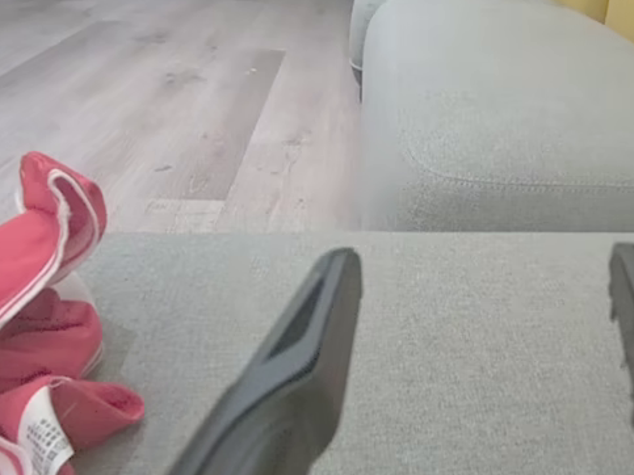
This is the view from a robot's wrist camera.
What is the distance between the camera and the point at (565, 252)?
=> It's 0.431m away.
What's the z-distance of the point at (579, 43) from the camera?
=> 1.099m or so.
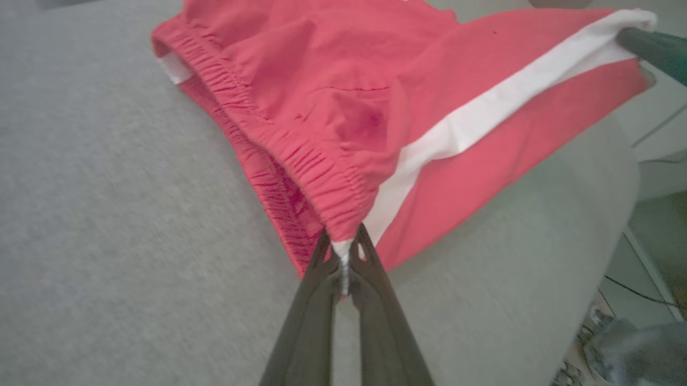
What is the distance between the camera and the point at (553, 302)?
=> It's 0.247m away.
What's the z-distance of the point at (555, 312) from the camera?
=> 0.247m or so.
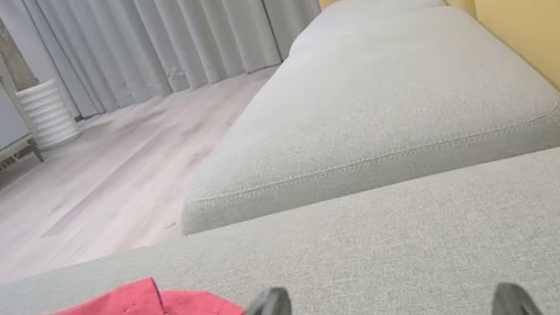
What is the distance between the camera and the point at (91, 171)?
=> It's 2.647m away.
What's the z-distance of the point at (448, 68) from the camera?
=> 0.820m or so.
